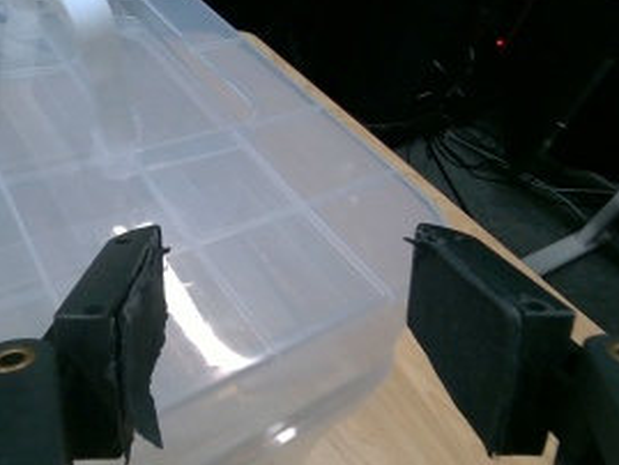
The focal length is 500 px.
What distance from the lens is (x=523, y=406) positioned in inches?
2.96

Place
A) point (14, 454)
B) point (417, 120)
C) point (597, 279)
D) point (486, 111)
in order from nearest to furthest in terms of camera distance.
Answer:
point (14, 454)
point (597, 279)
point (417, 120)
point (486, 111)

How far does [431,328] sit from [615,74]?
1.962m

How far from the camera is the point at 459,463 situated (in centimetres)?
32.1

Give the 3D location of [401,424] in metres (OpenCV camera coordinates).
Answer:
(0.057, 0.122, 0.328)

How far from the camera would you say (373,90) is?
68.33 inches

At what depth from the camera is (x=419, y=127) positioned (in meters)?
1.832

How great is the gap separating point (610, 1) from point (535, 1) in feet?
3.218

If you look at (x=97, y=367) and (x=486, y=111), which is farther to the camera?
(x=486, y=111)

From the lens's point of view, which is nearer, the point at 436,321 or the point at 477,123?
the point at 436,321

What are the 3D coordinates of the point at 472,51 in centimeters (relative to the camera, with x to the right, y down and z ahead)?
(55.8, -62.6, 180.4)

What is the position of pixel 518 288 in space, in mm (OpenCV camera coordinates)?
(31, 8, 79)

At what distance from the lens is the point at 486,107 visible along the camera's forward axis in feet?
6.683

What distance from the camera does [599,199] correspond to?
186.7 centimetres

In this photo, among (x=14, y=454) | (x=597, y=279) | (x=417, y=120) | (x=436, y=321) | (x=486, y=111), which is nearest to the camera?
(x=14, y=454)

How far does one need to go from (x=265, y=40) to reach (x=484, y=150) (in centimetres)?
92.1

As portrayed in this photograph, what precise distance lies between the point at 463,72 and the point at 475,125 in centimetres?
29.5

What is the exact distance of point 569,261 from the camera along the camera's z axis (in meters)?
1.588

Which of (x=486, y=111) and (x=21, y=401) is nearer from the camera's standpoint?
(x=21, y=401)

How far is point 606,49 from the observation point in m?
1.583

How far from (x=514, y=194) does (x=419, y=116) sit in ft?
1.370

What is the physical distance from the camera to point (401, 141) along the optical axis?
1821 mm
